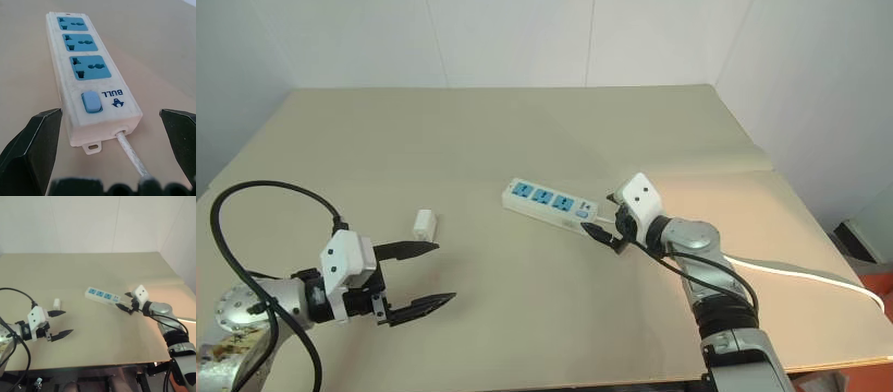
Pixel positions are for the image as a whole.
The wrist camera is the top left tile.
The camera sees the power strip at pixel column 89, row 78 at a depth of 13.1 cm.
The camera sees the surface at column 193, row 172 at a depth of 7.2 cm.
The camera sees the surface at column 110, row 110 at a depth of 11.9 cm.
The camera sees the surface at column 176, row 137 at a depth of 8.4 cm.
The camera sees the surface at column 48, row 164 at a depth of 7.5 cm.
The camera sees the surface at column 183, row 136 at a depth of 7.8 cm.
